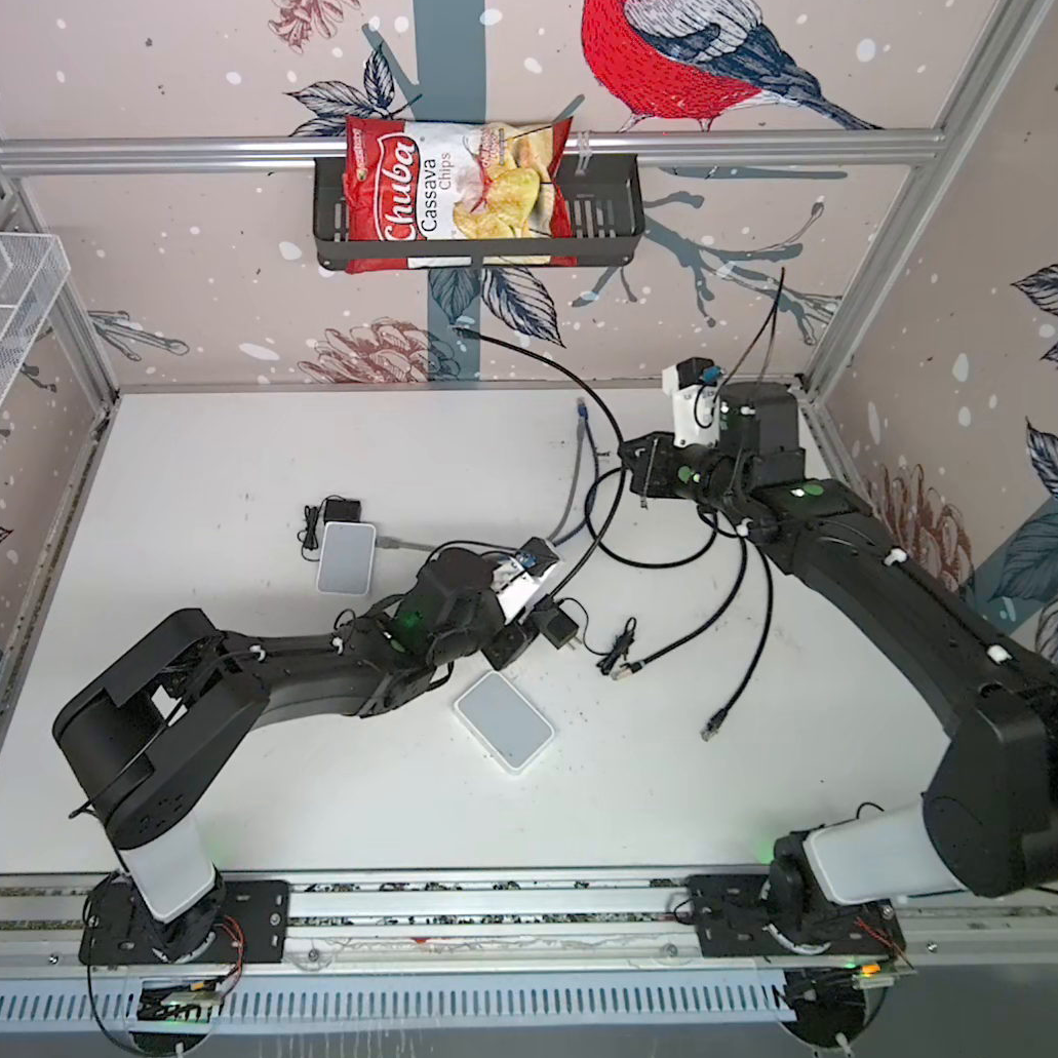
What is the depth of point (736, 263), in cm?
113.1
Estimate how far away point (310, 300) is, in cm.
118.3
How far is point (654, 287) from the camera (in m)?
1.167
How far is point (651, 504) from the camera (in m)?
1.091
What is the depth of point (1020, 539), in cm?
85.7
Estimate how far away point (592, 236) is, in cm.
96.5
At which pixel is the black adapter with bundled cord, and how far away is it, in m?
(334, 509), 1.051 m
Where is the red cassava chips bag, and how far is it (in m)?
(405, 179), 0.907 m
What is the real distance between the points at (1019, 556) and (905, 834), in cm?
49.0
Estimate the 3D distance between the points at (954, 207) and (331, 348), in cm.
91.1
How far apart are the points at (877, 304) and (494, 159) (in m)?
0.669
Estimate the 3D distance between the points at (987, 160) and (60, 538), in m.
1.362
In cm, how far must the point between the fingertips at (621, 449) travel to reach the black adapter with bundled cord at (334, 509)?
40.9
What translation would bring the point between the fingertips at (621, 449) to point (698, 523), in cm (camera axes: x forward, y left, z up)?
-9.8, -5.4, -7.6
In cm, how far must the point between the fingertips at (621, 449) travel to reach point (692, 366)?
14.0
